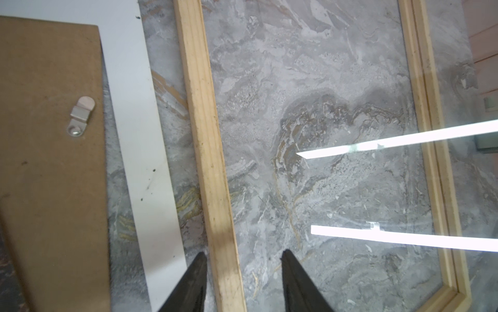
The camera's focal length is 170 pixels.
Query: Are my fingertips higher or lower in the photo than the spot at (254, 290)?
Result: Higher.
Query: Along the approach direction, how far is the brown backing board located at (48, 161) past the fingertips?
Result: Around 25 mm.
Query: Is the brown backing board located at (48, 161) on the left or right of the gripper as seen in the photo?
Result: Left.
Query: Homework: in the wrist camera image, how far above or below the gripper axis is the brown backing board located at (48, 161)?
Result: 44 mm up.
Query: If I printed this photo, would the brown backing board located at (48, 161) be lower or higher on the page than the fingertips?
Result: Higher.
